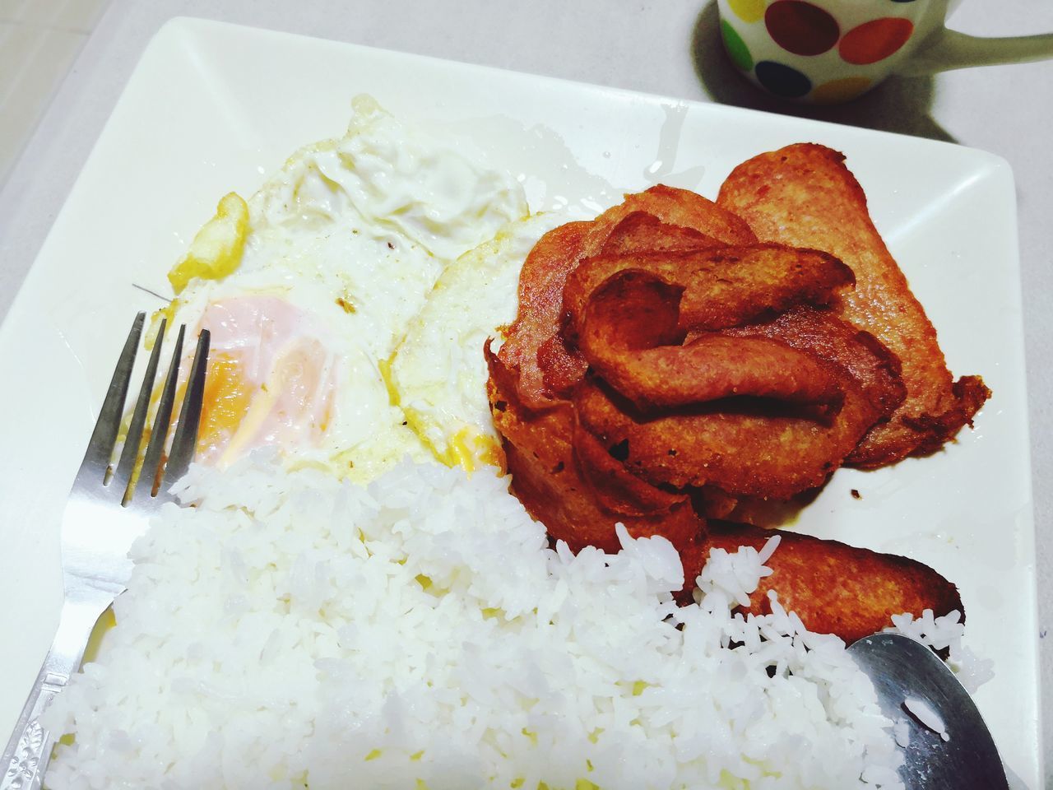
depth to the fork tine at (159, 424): 9.7 inches
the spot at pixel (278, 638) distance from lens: 8.5 inches
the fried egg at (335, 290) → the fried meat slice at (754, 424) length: 5.1 inches
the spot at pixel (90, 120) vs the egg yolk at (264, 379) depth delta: 2.7 inches
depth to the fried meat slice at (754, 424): 8.7 inches
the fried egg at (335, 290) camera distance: 10.8 inches
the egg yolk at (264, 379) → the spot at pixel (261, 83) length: 3.9 inches
